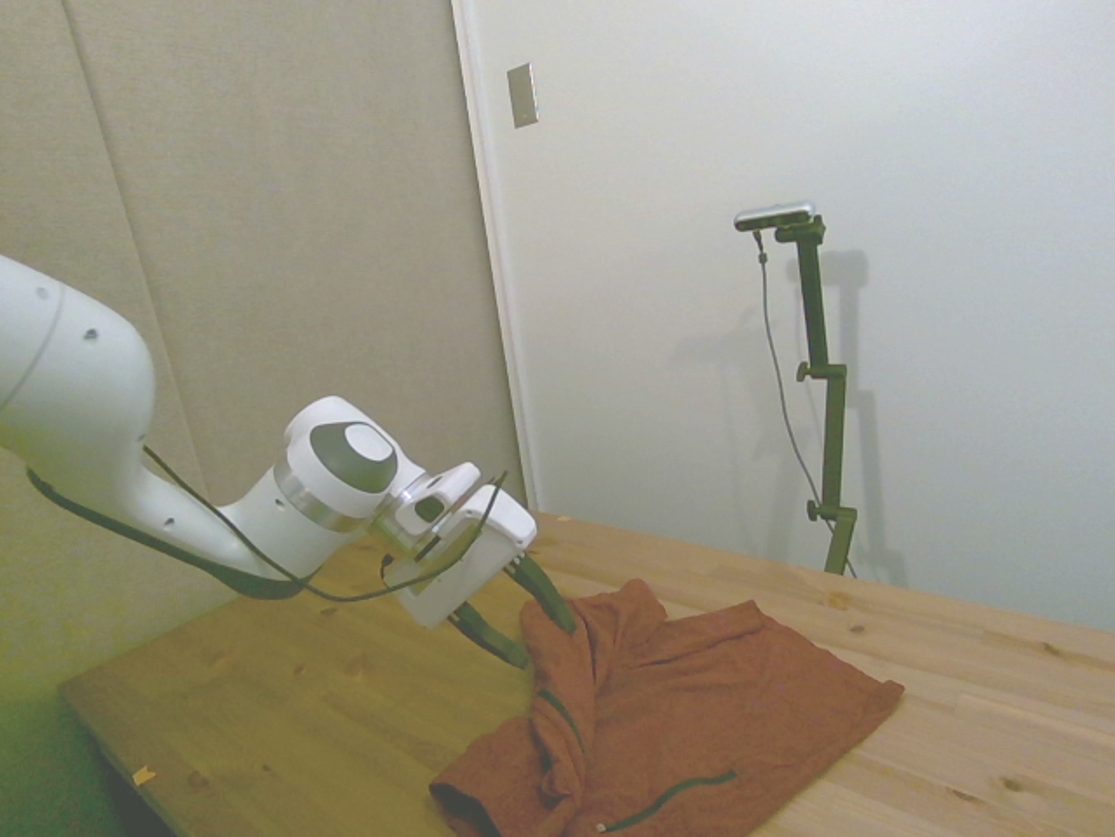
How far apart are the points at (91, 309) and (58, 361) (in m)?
0.046
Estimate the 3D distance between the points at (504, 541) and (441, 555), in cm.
8.4
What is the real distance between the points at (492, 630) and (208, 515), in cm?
31.7
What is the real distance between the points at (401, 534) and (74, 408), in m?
0.320
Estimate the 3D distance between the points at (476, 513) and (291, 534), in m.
0.167
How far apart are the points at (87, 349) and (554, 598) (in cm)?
46.3
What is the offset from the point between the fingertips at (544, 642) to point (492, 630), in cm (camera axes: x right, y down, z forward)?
-5.8, -0.8, 1.8
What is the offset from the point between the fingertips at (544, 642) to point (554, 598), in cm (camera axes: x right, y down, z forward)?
1.1, -5.4, -2.7
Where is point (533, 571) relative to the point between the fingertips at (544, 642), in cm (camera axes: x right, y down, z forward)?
-1.0, -8.3, -2.9
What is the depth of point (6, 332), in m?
0.394
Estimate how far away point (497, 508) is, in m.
0.667
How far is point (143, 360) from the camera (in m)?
0.464
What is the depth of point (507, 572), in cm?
69.4
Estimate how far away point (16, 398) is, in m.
0.414
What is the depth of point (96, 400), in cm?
43.5
